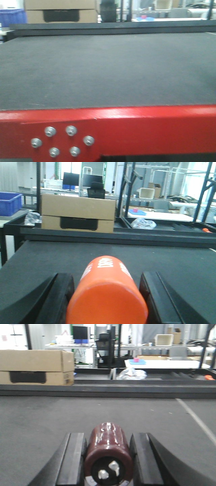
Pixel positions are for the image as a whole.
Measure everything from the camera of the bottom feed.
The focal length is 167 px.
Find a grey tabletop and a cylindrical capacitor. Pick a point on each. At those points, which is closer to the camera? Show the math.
Grey tabletop: at (40, 425), depth ≈ 76.7 cm
Cylindrical capacitor: at (108, 454), depth ≈ 9.1 cm
Comparison: 9.1 < 76.7
Closer to the camera: cylindrical capacitor
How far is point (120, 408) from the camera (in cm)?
91.9
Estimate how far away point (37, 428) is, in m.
0.744
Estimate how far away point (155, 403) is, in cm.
97.0
